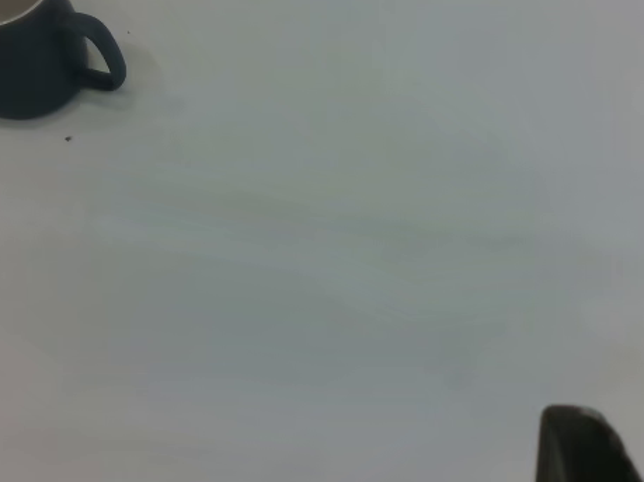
<question>What's the camera's distance to pixel [498, 133]?
a. 102 centimeters b. 57 centimeters c. 32 centimeters</question>
<answer>b. 57 centimeters</answer>
<question>How far from the camera would you say pixel [10, 383] is?
a. 26 centimeters b. 14 centimeters c. 91 centimeters d. 49 centimeters</question>
<answer>d. 49 centimeters</answer>
<question>From pixel [93, 80], how far is pixel [267, 292]?
a. 10 centimeters b. 19 centimeters c. 2 centimeters d. 5 centimeters</question>
<answer>b. 19 centimeters</answer>
<question>Give me the range from the camera to pixel [93, 80].
a. 57 centimeters b. 34 centimeters</question>
<answer>a. 57 centimeters</answer>
<question>what's the real distance pixel [244, 234] to pixel [10, 383]
a. 16 centimeters b. 10 centimeters</question>
<answer>a. 16 centimeters</answer>
